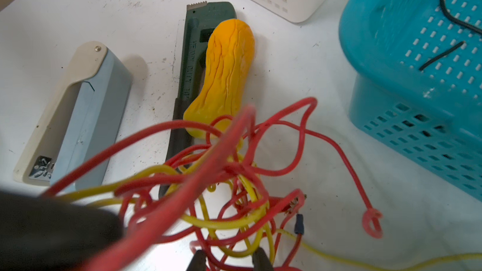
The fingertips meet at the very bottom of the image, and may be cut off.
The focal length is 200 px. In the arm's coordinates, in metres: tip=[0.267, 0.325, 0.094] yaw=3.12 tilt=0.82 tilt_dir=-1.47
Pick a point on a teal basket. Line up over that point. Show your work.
Teal basket: pixel (434, 113)
Where the gripper would land: (240, 242)
Offset right in the image ≈ 0.089 m
Offset up in the image ≈ 0.054 m
Image right, in the arm's axes = (cos(yaw), sin(yaw)) = (cos(3.12), sin(3.12)) = (-1.000, 0.022)
Image up, in the arm's axes = (-sin(yaw), cos(yaw)) = (-0.022, -1.000)
Move = offset right × image right + offset up × image up = 0.089 × (-1.000, 0.022) + 0.054 × (-0.022, -1.000) = (-0.090, -0.052) m
New position = tip + move = (0.267, 0.325) + (-0.090, -0.052) = (0.177, 0.273) m
Distance to move = √((-0.090)² + (-0.052)²) = 0.104 m
Lined up before the move (within 0.02 m)? 0.104 ≥ 0.02, so no
